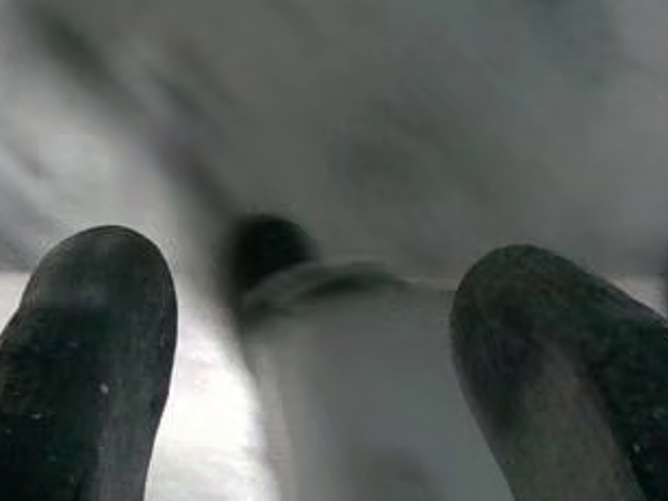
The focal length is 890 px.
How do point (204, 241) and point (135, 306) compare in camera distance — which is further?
point (204, 241)

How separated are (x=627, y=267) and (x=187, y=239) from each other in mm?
328

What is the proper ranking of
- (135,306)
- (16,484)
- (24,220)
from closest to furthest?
(16,484)
(135,306)
(24,220)

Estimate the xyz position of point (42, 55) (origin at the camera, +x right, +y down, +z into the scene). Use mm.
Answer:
(-208, -140, 612)

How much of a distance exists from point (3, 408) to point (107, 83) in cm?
58.7

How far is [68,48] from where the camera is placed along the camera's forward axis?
61.4cm

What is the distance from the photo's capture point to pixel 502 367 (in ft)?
0.309

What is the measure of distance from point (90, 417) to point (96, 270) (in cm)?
2.3

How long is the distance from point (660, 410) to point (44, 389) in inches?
1.83

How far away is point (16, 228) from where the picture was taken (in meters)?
0.627

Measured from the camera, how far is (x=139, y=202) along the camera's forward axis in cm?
63.3

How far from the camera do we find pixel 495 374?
0.096 m

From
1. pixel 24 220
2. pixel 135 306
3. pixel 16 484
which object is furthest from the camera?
pixel 24 220

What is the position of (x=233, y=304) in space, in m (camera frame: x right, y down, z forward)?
(-0.073, 0.039, 0.647)

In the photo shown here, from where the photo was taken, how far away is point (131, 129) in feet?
2.052

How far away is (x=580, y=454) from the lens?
7.5 centimetres

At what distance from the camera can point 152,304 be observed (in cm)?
8.8

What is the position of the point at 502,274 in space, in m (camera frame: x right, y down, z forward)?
(0.018, 0.002, 0.096)

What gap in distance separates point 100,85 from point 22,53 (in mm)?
61

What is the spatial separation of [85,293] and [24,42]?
58.7 centimetres

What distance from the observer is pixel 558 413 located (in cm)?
8.0
